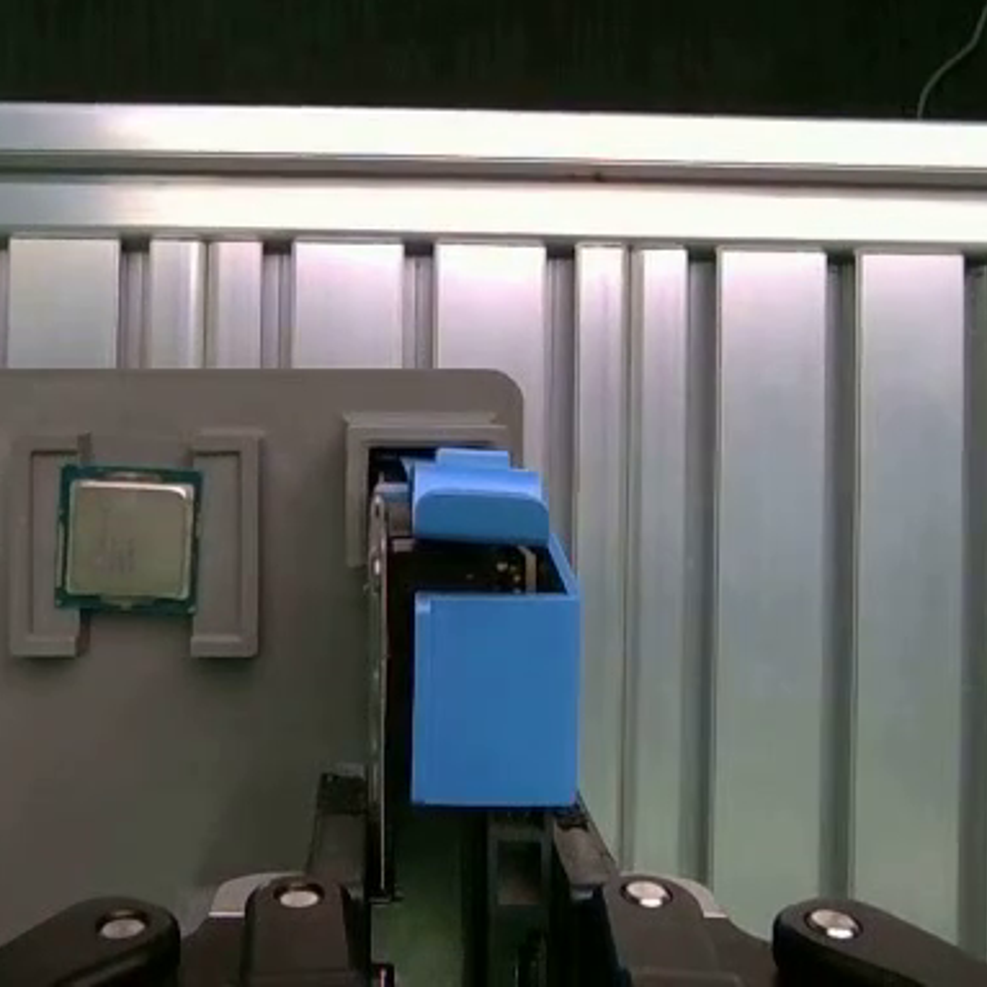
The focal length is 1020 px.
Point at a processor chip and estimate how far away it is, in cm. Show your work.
Location: (130, 537)
Edge pixels: (125, 608), (131, 466)
Size in pixels = sqrt((131 - 125)^2 + (608 - 466)^2) = 142 px
Real size ≈ 3.7 cm
Distance = focal length * real size / size in pixels = 1020 * 3.7 / 142 = 26.6 cm
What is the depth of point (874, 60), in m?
1.11
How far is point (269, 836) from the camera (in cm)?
27.3
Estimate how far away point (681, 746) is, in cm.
28.2
